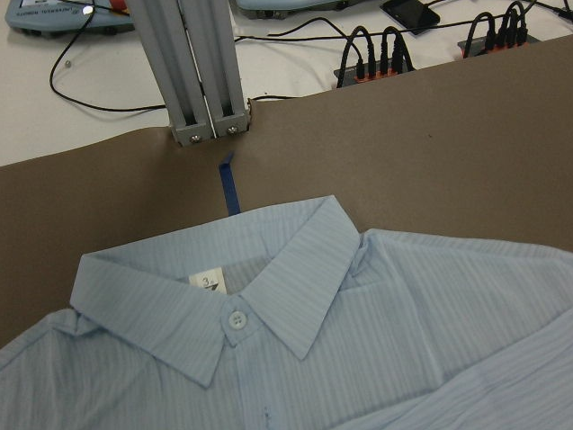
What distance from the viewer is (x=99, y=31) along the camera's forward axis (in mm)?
599

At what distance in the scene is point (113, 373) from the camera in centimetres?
28.5

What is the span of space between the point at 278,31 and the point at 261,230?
383mm

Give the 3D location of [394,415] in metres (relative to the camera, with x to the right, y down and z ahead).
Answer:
(0.069, 0.127, 0.265)

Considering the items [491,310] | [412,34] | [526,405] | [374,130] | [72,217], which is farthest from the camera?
[412,34]

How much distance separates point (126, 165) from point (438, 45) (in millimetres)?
450

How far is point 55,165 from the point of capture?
0.367 meters

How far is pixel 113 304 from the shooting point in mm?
304

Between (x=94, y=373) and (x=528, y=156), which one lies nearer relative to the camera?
(x=94, y=373)

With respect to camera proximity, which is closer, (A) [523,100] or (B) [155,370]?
(B) [155,370]

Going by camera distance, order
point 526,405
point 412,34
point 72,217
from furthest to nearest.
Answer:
1. point 412,34
2. point 72,217
3. point 526,405

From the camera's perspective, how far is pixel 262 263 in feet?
1.048

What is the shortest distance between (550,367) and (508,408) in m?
0.041

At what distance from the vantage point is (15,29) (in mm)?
618

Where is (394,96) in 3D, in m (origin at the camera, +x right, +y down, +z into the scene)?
(0.102, -0.112, 0.394)

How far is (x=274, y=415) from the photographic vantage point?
0.267 metres

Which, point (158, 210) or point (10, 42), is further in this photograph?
point (10, 42)

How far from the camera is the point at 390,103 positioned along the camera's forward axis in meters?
0.391

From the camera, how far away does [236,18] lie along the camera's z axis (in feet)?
2.005

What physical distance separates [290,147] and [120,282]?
177 mm

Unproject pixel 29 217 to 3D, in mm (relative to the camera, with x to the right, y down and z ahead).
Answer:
(-213, 2, 344)

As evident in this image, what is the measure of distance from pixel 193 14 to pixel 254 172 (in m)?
0.133

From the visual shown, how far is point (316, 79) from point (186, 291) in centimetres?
35.7
